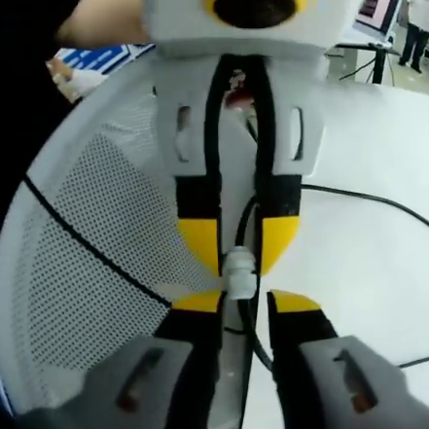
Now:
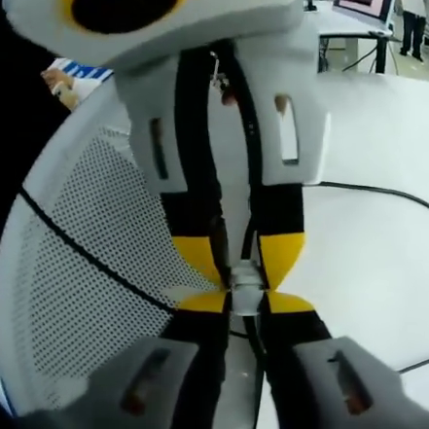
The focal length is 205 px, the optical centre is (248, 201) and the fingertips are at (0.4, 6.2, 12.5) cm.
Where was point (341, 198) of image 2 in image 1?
[332, 203]
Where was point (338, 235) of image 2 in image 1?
[326, 237]
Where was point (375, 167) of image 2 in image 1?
[365, 174]
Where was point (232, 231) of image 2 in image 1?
[228, 220]
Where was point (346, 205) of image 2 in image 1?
[336, 209]
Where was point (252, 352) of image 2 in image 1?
[242, 350]
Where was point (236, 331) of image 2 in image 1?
[230, 327]
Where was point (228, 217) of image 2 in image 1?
[224, 208]
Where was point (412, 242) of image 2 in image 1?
[399, 249]
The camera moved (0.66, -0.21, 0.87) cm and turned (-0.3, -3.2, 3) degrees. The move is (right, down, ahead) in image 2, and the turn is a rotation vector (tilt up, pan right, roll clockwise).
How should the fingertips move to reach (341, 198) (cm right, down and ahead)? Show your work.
Same point in image 1: (332, 203)
Lens distortion: small
Without the rotation = (332, 203) rotated by (0.3, 3.2, -3) degrees = (346, 197)
Parallax in x = 346 - 341 = 5 px, too small to triangulate
Estimated depth ≈ 26.1 cm
Right of the camera ≈ 12.8 cm
Down from the camera ≈ -0.3 cm
Offset = (right, down, depth) - fingertips = (12.8, -0.3, 26.1) - (0.4, 6.2, 12.5) = (12.4, -6.5, 13.6) cm
Would closing now pinch that exact spot? no
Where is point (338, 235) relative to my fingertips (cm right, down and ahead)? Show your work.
Same point in image 1: (326, 237)
Lens distortion: small
Without the rotation = (326, 237) rotated by (0.3, 3.2, -3) degrees = (341, 232)
Parallax in x = 341 - 338 = 3 px, too small to triangulate
Estimated depth ≈ 23.7 cm
Right of the camera ≈ 11.2 cm
Down from the camera ≈ 4.3 cm
Offset = (right, down, depth) - fingertips = (11.2, 4.3, 23.7) - (0.4, 6.2, 12.5) = (10.8, -1.9, 11.2) cm
Would closing now pinch that exact spot? no
